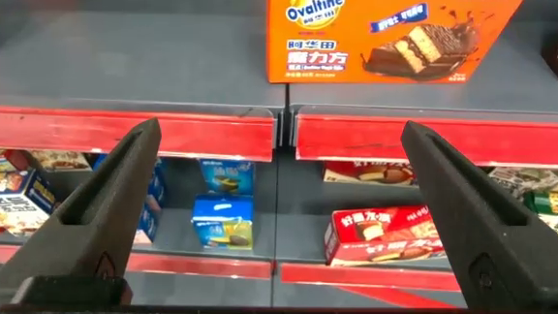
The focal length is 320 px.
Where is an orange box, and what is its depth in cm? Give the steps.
Pixel: (382, 23)
Endpoints: (267, 23), (505, 23)
Size in pixels = 505 - 267 = 238 px
Physical size: about 16.8 cm
Distance = focal length * physical size / size in pixels = 320 * 16.8 / 238 = 22.6 cm
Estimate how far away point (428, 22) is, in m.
0.23
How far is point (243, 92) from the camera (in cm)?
26.8
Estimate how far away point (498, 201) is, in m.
0.08
